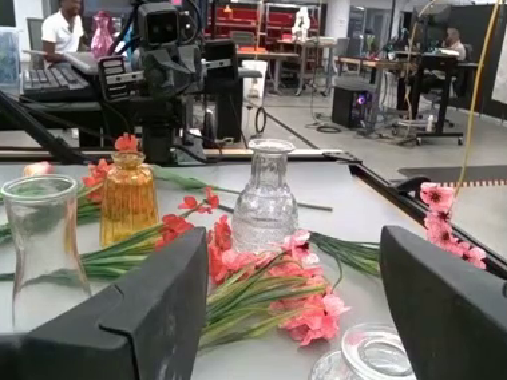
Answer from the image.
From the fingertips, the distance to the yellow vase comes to 381 millimetres.
